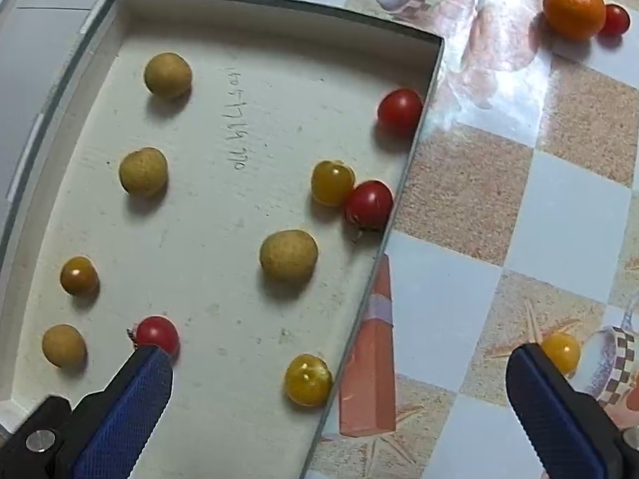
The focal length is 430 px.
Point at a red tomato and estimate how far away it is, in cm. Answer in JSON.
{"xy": [401, 110], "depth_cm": 19.9}
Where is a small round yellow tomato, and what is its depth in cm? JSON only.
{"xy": [307, 373], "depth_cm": 18.9}
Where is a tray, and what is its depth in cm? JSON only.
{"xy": [291, 74], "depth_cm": 22.6}
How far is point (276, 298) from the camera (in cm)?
21.0
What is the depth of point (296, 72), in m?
0.226
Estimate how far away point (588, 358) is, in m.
0.190
